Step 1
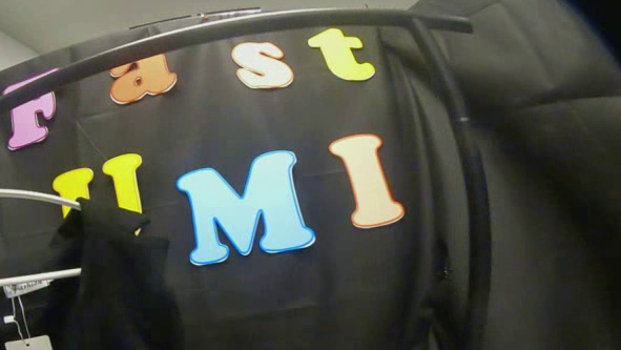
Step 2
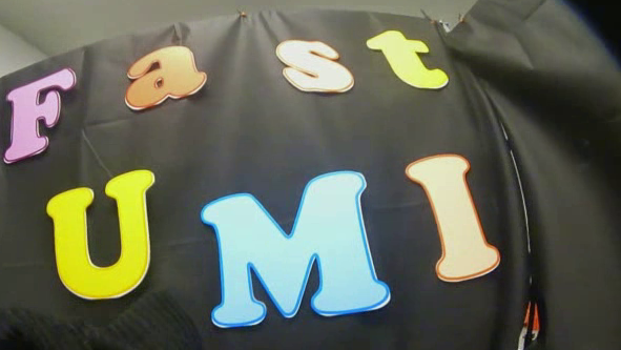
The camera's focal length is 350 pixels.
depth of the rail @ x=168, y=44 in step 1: 21.5 centimetres
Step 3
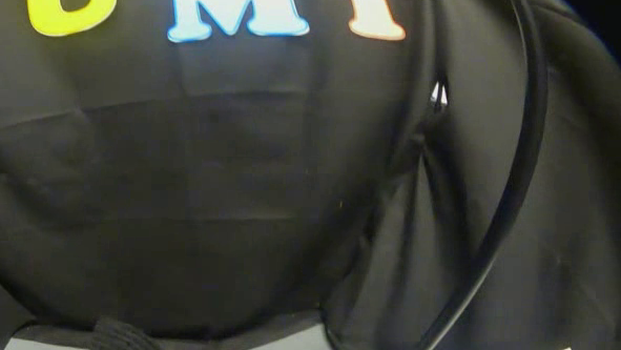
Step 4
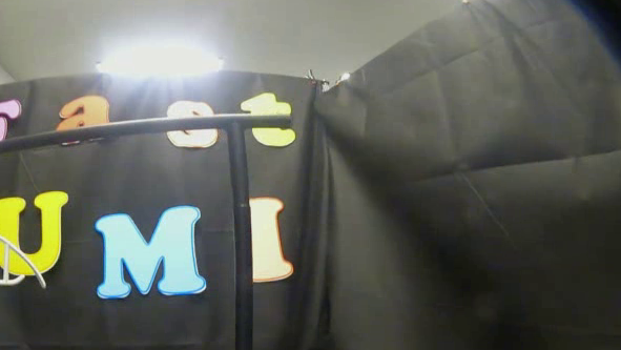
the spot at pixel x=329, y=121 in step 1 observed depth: 100.8 centimetres
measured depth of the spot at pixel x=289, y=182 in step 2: 66.3 centimetres
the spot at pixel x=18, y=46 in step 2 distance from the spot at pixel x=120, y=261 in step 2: 306.5 centimetres
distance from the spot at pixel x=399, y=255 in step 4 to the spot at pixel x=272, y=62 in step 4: 285.0 centimetres
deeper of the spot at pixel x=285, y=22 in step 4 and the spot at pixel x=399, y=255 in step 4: The spot at pixel x=285, y=22 in step 4
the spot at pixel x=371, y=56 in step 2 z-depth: 90.4 centimetres
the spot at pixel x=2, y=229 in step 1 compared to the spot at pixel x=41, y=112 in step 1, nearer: The spot at pixel x=2, y=229 in step 1
